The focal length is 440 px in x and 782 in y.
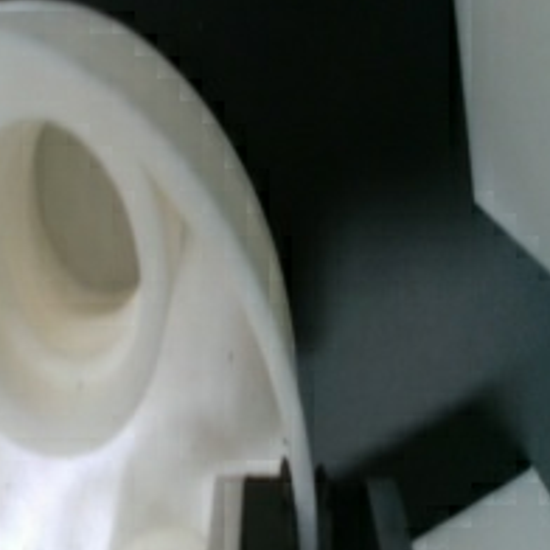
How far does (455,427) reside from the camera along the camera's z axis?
0.112 meters

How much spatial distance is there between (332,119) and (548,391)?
6.9cm

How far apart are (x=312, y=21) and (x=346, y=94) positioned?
11 millimetres

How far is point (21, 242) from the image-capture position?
102mm

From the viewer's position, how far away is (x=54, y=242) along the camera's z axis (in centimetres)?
10.6

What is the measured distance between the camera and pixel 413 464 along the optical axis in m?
0.113

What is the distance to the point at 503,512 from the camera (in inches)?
4.47

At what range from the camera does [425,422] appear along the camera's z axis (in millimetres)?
111

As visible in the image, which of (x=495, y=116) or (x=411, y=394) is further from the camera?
(x=411, y=394)

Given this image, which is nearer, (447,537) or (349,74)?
(349,74)

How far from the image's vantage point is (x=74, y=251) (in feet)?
0.348

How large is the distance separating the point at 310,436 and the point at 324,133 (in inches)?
1.66

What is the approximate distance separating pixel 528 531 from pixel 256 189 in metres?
0.081

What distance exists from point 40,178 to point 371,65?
76mm

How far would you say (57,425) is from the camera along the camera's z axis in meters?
0.106

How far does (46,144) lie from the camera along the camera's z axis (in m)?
0.100

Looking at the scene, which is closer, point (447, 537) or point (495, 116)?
point (495, 116)

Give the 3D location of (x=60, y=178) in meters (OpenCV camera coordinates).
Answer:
(-0.049, -0.013, 0.102)

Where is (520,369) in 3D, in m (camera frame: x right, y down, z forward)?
(0.061, 0.013, 0.110)

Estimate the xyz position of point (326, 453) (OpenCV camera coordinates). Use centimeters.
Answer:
(1.3, 2.5, 11.1)

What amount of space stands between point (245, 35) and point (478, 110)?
48mm
